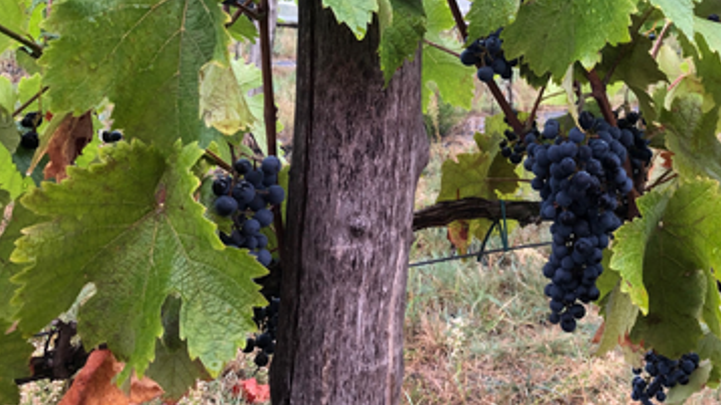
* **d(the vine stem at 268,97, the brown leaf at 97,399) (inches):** 11.3
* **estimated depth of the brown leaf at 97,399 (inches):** 26.7
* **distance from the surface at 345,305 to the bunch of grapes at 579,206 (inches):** 7.5
